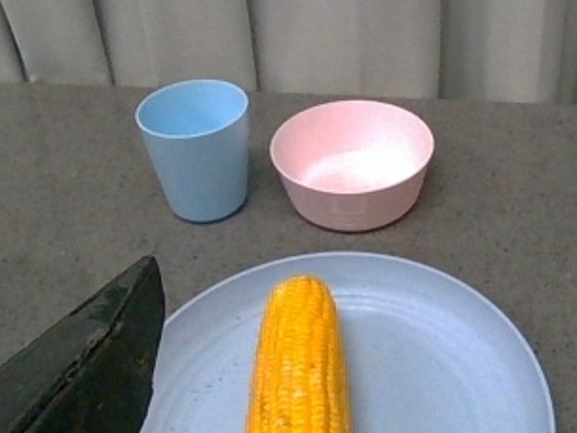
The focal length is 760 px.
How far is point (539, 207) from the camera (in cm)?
55.9
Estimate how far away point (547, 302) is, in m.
0.477
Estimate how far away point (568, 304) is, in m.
0.475
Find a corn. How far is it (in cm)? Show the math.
Position in the image: (297, 411)
Edges: (249, 414), (350, 414)
Size in the image = 350 − 249 = 101 px
Physical size ≈ 4.8 cm
Depth = focal length × physical size ÷ size in the image = 760 × 4.8 ÷ 101 = 36.1 cm
